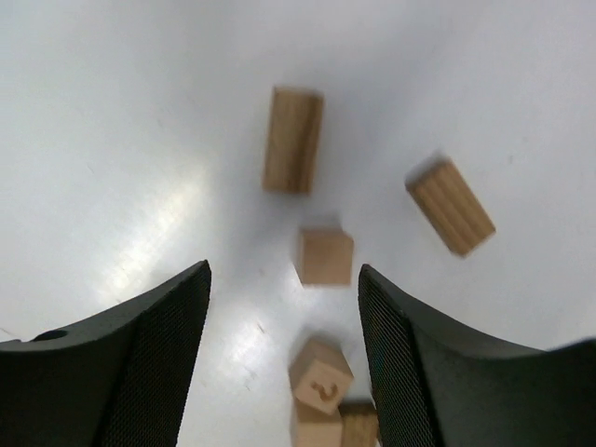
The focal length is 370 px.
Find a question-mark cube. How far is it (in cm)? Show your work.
Position in the image: (321, 376)
Endpoints: (305, 403), (335, 348)
Span in the image = √((335 − 305)² + (403 − 348)²) = 63 px
True span ≈ 4.0 cm
Distance = focal length × true span / span in the image = 370 × 4.0 / 63 = 23.5 cm
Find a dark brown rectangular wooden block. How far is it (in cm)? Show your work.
Position in the image: (296, 109)
Endpoints: (287, 192), (299, 90)
Span in the image = √((299 − 287)² + (192 − 90)²) = 103 px
True span ≈ 6.0 cm
Distance = focal length × true span / span in the image = 370 × 6.0 / 103 = 21.6 cm
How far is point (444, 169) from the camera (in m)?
0.228
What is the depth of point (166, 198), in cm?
22.5
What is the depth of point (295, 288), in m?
0.245
